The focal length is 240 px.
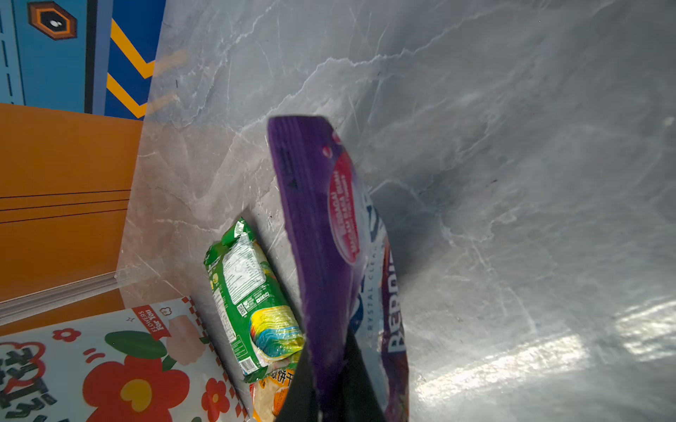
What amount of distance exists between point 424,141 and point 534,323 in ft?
0.379

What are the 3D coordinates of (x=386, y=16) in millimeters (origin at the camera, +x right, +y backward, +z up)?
(38, -161, 120)

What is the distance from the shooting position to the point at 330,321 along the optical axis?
0.066m

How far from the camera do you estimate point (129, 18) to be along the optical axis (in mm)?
355

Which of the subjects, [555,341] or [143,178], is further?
[143,178]

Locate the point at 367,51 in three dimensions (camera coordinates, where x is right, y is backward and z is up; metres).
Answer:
(0.027, -0.172, 0.104)

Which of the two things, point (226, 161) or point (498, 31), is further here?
point (226, 161)

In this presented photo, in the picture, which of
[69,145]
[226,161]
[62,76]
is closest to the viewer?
[226,161]

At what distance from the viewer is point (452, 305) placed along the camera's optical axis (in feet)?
0.514

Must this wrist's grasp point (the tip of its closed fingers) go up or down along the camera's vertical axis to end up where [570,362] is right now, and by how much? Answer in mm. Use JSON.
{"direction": "down", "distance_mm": 28}

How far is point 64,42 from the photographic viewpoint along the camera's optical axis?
33.7 centimetres

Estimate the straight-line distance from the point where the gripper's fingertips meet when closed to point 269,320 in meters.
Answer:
0.170

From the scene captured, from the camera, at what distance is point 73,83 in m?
0.375

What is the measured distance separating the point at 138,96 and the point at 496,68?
55.9 centimetres

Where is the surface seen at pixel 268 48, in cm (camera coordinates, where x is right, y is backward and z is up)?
(-6.0, -23.2, 14.3)

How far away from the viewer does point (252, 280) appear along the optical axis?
0.814 feet

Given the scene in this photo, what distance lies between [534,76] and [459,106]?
34mm

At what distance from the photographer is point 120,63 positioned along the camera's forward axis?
0.389m

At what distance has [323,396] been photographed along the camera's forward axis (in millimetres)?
63

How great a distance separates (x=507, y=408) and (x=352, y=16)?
0.870ft

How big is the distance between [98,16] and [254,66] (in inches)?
11.36

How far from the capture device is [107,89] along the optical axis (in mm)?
407

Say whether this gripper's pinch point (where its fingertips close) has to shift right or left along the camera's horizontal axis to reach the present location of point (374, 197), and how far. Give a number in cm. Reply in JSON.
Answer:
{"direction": "right", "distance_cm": 3.5}

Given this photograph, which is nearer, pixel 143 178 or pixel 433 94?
pixel 433 94

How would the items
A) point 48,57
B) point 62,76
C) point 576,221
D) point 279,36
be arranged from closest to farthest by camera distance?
point 576,221 → point 279,36 → point 48,57 → point 62,76

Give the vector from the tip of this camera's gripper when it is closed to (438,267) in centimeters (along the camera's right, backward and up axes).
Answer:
(7.4, -6.5, 1.1)

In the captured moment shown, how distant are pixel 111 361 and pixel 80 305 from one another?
2.316 ft
